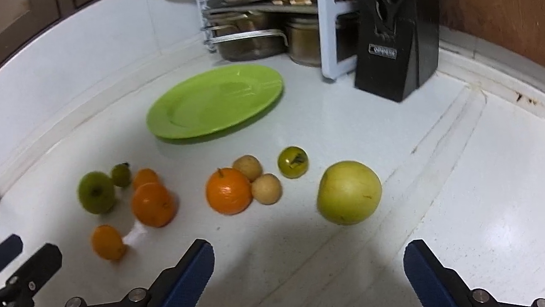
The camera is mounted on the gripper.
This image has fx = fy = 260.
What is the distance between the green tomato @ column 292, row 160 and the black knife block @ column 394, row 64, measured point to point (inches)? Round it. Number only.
8
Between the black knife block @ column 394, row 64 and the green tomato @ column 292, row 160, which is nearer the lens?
green tomato
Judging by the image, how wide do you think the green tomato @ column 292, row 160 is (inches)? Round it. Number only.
1
